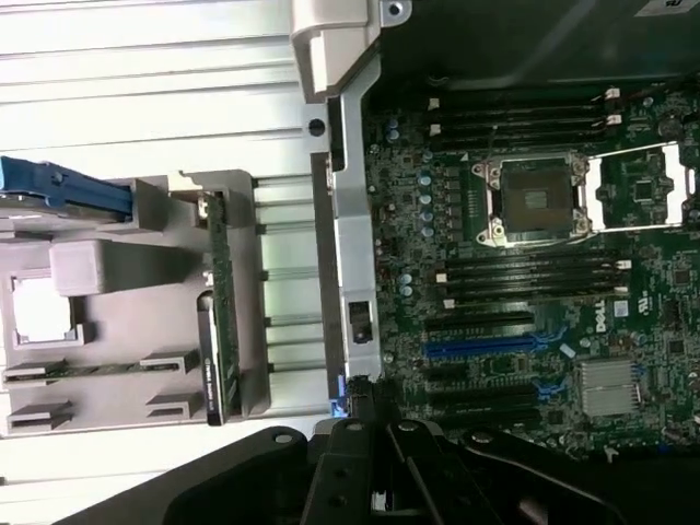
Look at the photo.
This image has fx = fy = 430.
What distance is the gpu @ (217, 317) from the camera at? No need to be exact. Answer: approx. 29 centimetres
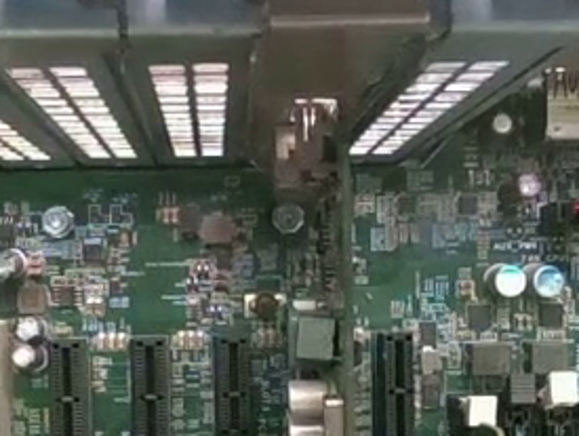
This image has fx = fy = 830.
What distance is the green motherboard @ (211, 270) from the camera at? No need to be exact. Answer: approx. 21 centimetres
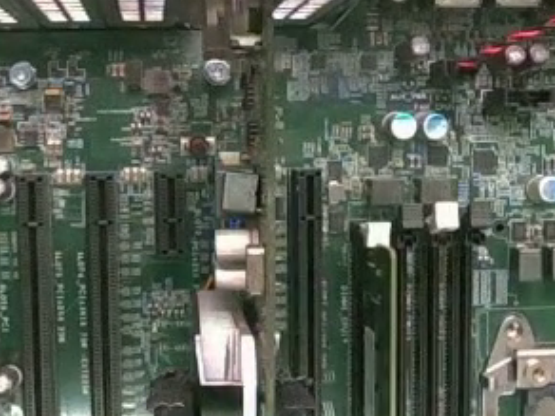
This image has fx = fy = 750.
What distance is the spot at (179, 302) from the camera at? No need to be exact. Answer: approx. 23 centimetres
